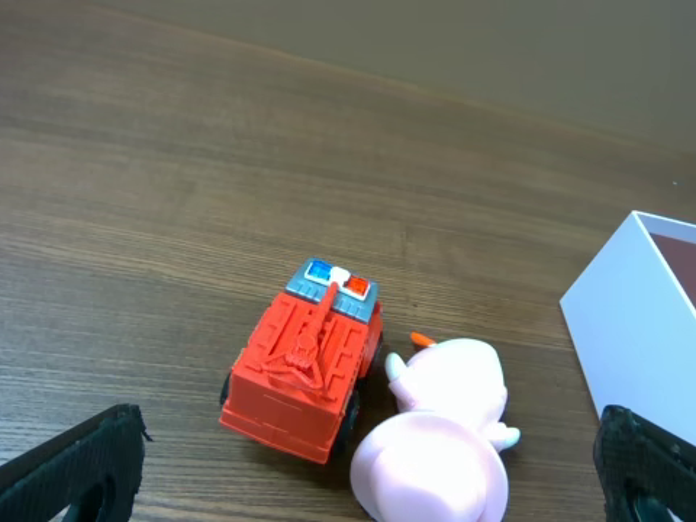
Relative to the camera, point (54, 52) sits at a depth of 446 mm.
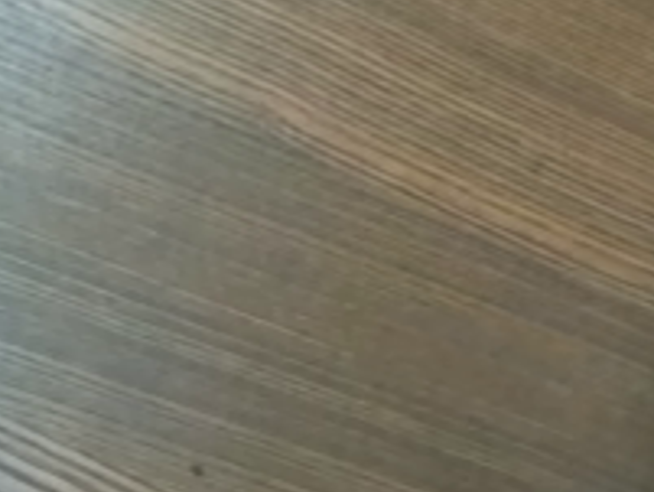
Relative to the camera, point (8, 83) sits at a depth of 336 mm.
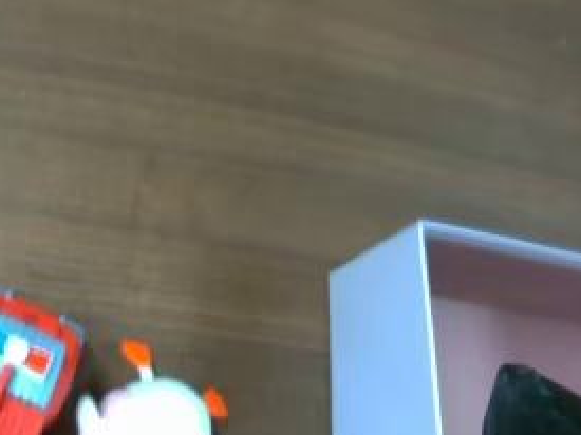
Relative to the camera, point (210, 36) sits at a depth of 456 mm.
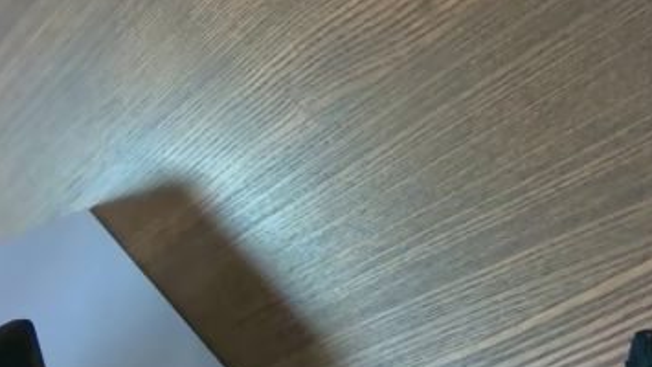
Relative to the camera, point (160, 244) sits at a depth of 327 mm.
